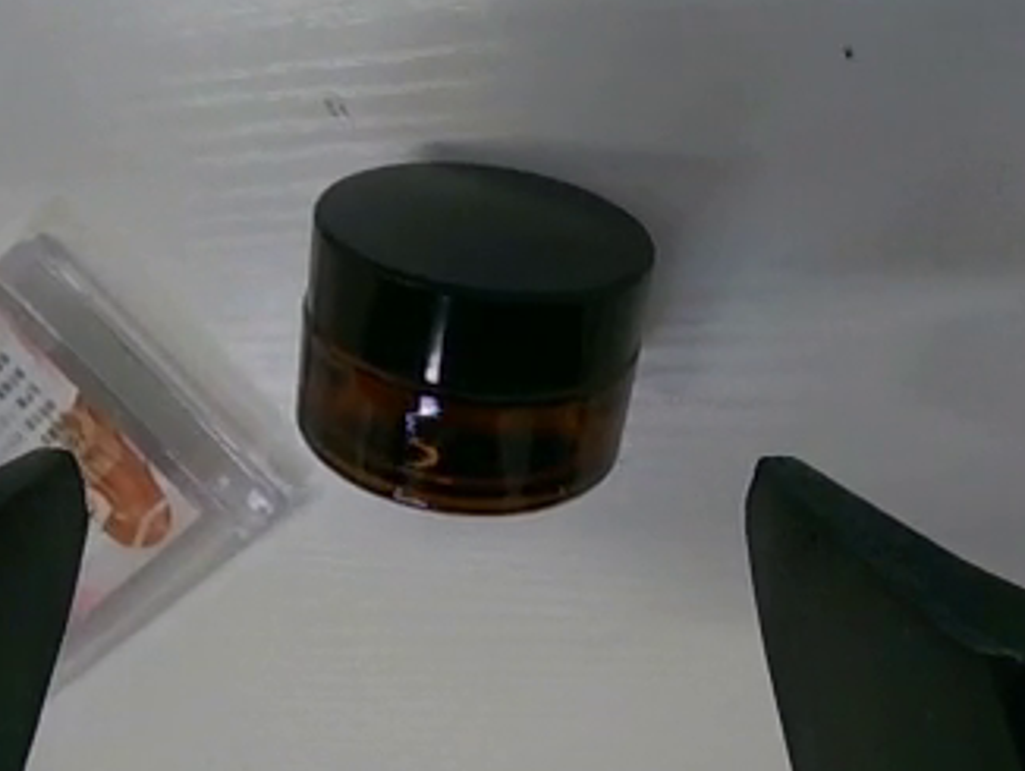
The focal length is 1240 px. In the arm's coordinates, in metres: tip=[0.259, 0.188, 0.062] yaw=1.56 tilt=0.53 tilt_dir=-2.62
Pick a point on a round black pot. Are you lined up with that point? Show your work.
Round black pot: at (476, 338)
Where the gripper would land: (422, 464)
Error right in the picture ≈ 0.006 m
Error up in the picture ≈ 0.018 m
Picture right, in the arm's axes = (cos(yaw), sin(yaw)) = (cos(1.56), sin(1.56)) = (0.011, 1.000)
Picture up, in the arm's axes = (-sin(yaw), cos(yaw)) = (-1.000, 0.011)
Move = error right * picture right + error up * picture up = 0.006 * (0.011, 1.000) + 0.018 * (-1.000, 0.011) = (-0.018, 0.006) m
Goal = tip + move = (0.259, 0.188) + (-0.018, 0.006) = (0.241, 0.194) m
Distance to move = sqrt((-0.018)^2 + 0.006^2) = 0.019 m
Lined up (within 0.02 m)? 0.019 < 0.02, so yes
